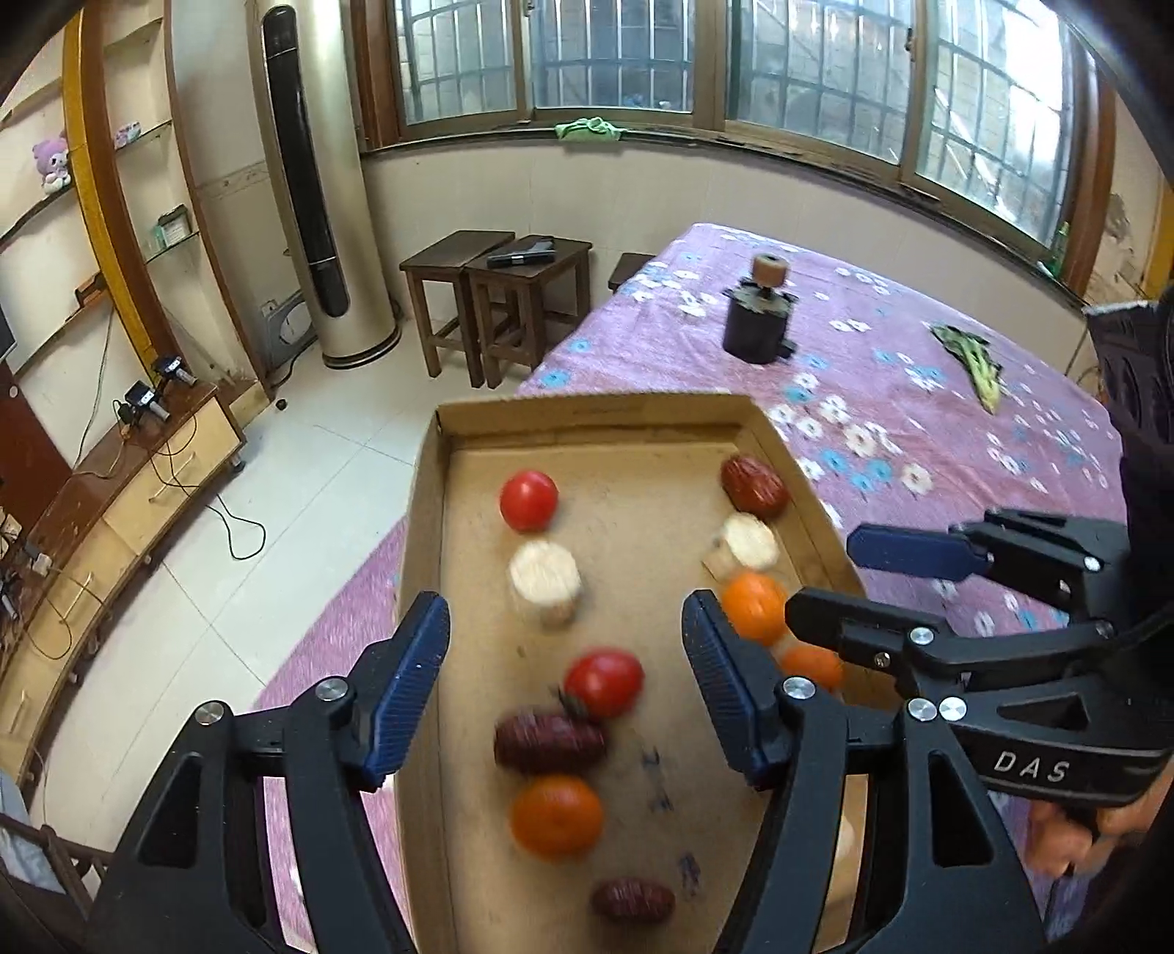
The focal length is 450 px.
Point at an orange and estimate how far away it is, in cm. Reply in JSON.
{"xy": [556, 816], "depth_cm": 12.4}
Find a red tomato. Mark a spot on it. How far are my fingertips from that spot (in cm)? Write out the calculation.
Where the fingertips would meet: pixel (564, 600), depth ≈ 13.1 cm
Red tomato: pixel (527, 501), depth ≈ 22.0 cm
Forward = object depth - fingertip depth = 22.0 - 13.1 = 8.9 cm
Right of the fingertips ≈ -1.8 cm
Down from the fingertips ≈ -2.5 cm
Total distance = sqrt(forward^2 + right^2 + down^2) = sqrt(8.9^2 + (-1.8)^2 + (-2.5)^2) = 9.4 cm
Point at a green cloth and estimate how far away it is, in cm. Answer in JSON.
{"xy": [585, 130], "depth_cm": 105.8}
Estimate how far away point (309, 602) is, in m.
1.04
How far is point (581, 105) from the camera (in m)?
1.19
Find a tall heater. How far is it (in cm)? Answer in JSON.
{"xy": [328, 173], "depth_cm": 118.8}
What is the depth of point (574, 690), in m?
0.16
